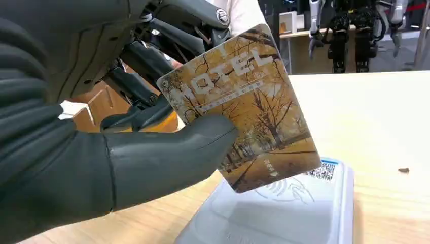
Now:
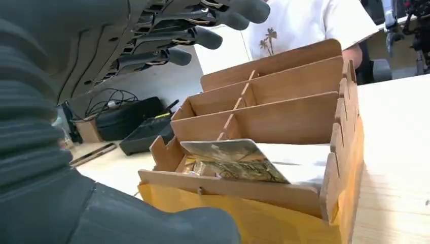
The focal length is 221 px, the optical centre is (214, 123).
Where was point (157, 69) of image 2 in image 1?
hidden
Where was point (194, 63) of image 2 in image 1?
hidden
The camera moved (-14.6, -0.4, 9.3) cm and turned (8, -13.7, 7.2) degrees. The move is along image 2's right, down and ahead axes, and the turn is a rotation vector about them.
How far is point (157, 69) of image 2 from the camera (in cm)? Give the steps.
In image 1: hidden, so can't triangulate
Estimated depth ≈ 78.9 cm
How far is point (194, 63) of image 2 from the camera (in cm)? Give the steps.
In image 1: hidden, so can't triangulate
Estimated depth ≈ 68.7 cm
